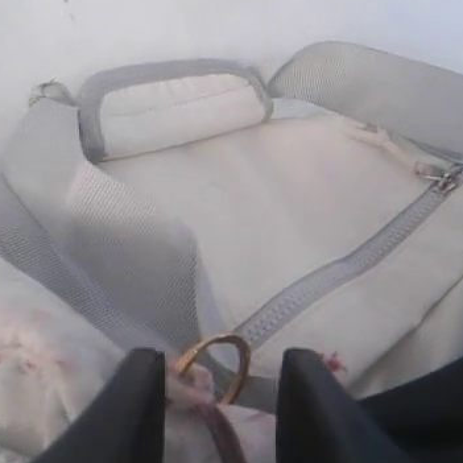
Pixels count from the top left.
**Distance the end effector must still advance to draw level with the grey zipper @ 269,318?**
around 11.1 centimeters

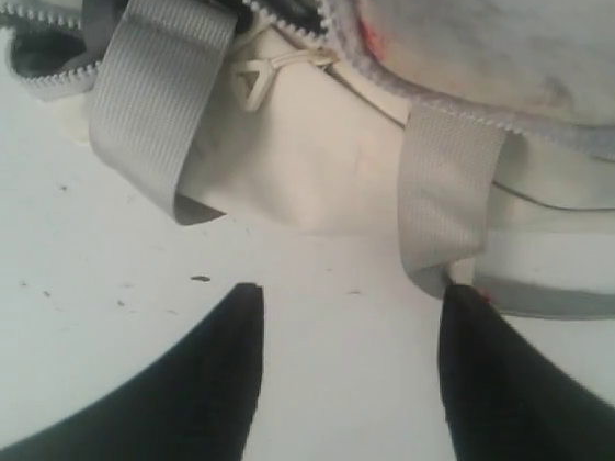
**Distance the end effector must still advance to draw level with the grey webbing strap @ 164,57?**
around 10.3 centimeters

